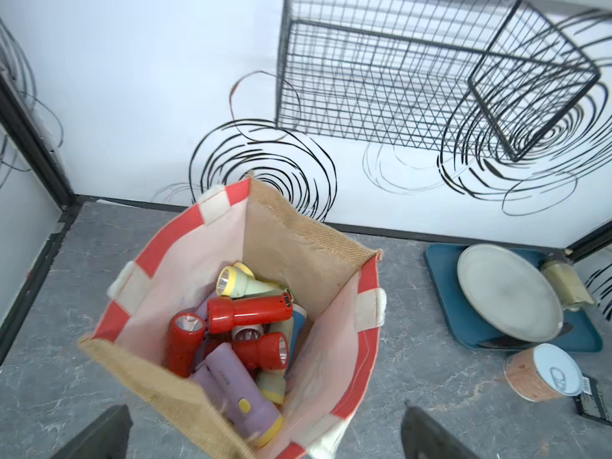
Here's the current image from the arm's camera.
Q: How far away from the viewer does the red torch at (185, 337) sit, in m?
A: 0.367 m
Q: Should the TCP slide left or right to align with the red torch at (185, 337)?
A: left
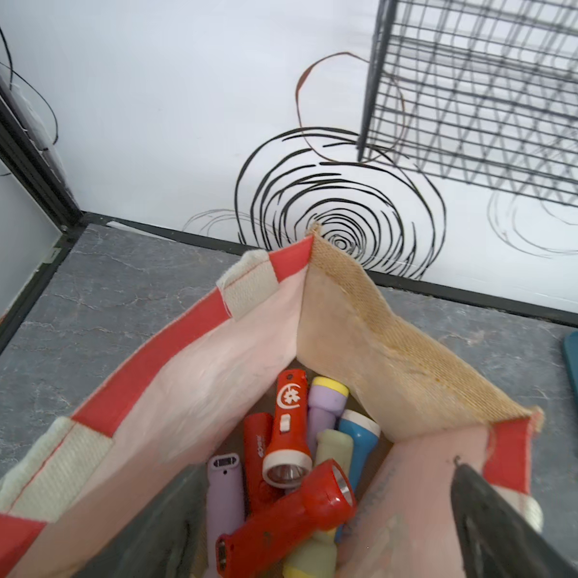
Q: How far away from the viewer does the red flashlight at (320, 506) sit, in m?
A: 0.252 m
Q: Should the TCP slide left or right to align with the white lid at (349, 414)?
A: right
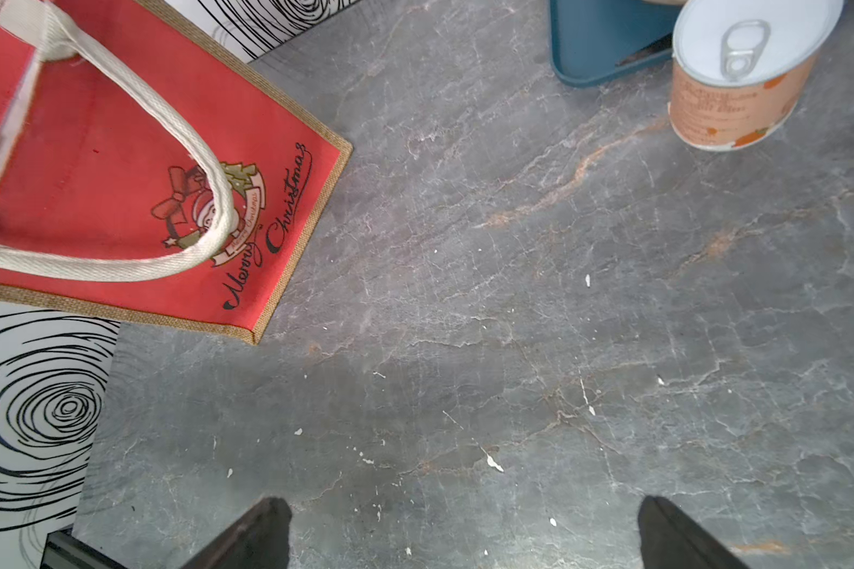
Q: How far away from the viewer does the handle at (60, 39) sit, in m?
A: 0.222 m
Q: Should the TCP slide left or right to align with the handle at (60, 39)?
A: left
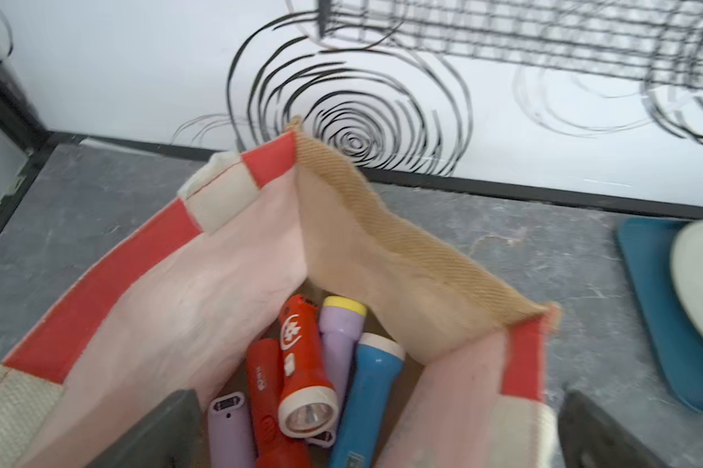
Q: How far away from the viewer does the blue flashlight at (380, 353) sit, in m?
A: 0.347 m
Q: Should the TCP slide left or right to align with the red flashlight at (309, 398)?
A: left
